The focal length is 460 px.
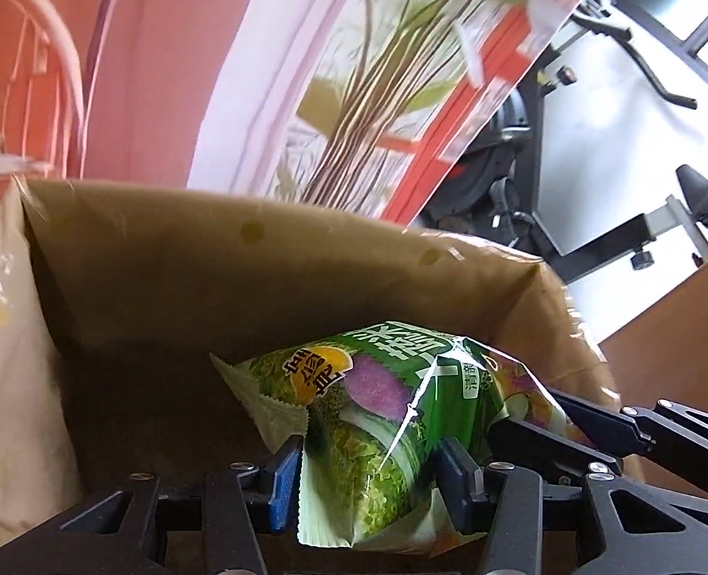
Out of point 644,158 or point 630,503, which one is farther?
point 644,158

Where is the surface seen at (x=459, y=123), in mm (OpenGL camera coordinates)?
(134, 217, -564)

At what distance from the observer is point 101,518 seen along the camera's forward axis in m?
0.074

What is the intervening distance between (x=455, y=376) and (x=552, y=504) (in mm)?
63

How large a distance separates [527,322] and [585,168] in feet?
3.837

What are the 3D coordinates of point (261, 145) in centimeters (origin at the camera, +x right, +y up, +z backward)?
(-9.3, 14.3, -43.8)

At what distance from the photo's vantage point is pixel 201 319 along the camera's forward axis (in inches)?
8.83

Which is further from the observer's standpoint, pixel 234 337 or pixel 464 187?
pixel 464 187

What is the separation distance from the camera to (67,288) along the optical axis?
0.597ft

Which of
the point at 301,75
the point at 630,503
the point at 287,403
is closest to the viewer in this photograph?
the point at 630,503

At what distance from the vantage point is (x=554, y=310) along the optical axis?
0.827ft

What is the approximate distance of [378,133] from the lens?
49.4 centimetres

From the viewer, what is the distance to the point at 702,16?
94.8 centimetres

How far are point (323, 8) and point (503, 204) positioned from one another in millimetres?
665

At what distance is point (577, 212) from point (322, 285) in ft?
3.969

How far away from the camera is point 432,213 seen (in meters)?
1.399

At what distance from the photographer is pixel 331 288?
230 mm

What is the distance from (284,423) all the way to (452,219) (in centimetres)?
124.3

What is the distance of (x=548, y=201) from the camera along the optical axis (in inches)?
51.29

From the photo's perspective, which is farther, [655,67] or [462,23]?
[655,67]

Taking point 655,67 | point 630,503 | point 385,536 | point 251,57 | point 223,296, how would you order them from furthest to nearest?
point 655,67 > point 251,57 > point 223,296 > point 385,536 > point 630,503

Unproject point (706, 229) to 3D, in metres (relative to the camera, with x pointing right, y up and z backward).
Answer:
(0.651, 0.130, -0.666)

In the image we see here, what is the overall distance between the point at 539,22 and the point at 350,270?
0.454 metres
